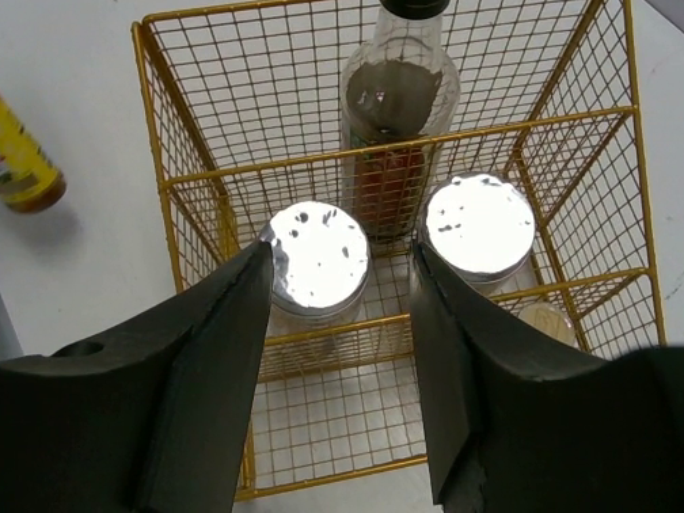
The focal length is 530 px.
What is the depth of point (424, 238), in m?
0.276
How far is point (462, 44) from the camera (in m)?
0.556
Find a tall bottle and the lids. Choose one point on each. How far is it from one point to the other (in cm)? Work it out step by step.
Tall bottle: at (396, 92), depth ~ 26.3 cm
Lids: at (318, 255), depth ~ 26.2 cm
Offset in the image plane ~ 8.9 cm
Depth offset = 26.3 - 26.2 = 0.1 cm
Total distance = sqrt(offset in the image plane**2 + depth offset**2) = sqrt(8.9**2 + 0.1**2) = 8.9 cm
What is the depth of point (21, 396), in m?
0.044
